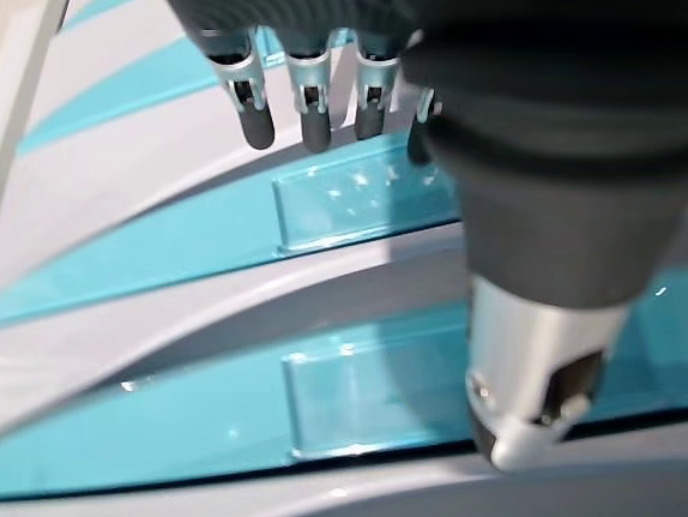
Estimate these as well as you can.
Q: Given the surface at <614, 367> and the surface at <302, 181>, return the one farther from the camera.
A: the surface at <302, 181>
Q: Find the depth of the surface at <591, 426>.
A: 0.133m
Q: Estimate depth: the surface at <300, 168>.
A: 0.188m
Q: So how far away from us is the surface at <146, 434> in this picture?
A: 0.154m
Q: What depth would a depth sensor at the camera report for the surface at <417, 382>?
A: 0.137m
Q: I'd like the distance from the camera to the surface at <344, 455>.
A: 0.137m
